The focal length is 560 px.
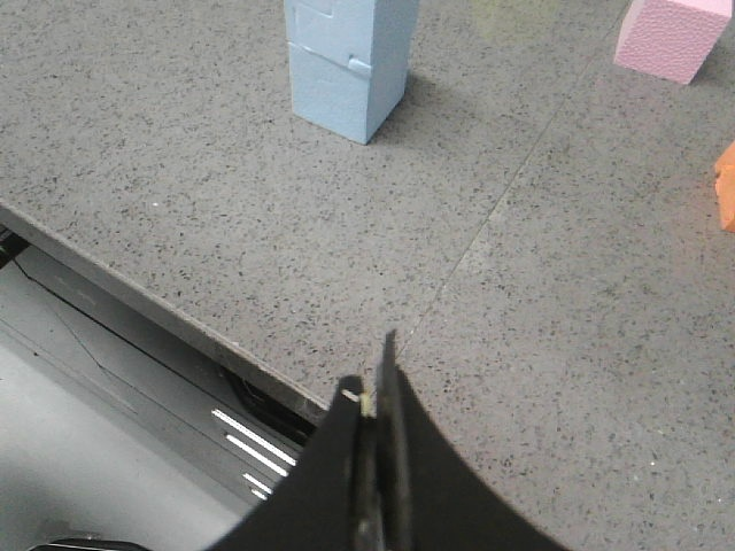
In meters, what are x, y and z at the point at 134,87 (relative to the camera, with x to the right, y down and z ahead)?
(-0.164, -0.125, 0.409)

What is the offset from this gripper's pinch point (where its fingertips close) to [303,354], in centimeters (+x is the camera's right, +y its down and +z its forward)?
(-3.5, 1.7, 18.5)

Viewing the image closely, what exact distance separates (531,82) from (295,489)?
16.75 inches

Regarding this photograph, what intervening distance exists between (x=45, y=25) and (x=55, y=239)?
21.2 centimetres

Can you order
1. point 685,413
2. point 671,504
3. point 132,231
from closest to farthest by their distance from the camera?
point 671,504 < point 685,413 < point 132,231

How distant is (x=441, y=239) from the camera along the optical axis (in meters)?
0.350

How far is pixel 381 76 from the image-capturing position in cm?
36.0

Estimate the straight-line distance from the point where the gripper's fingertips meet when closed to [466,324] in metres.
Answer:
0.208

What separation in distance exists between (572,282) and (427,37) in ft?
0.801

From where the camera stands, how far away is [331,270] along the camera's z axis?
0.332 m

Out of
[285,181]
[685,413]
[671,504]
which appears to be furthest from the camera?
[285,181]

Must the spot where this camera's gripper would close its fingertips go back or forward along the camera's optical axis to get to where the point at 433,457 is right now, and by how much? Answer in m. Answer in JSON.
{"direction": "back", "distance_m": 0.035}

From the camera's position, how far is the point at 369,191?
368 millimetres

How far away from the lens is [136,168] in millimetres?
367

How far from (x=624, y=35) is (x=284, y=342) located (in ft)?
1.208

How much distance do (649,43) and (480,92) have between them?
13.6cm

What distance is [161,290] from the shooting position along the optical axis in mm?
318

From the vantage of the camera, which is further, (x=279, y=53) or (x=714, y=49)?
(x=714, y=49)

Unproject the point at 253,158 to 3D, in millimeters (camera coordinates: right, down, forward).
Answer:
(-74, -69, 378)

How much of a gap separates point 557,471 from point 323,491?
0.773ft

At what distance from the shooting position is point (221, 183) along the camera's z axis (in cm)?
36.5

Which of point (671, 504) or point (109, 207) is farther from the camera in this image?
point (109, 207)

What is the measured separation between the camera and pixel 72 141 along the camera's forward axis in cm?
37.7

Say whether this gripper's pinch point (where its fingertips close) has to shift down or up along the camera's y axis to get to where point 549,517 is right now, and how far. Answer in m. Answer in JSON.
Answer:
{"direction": "down", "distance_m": 0.086}

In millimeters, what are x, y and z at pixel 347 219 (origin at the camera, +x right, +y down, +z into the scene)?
(-10, -27, 354)

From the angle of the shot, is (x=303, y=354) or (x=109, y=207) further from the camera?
(x=109, y=207)

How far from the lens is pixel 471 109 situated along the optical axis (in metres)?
0.418
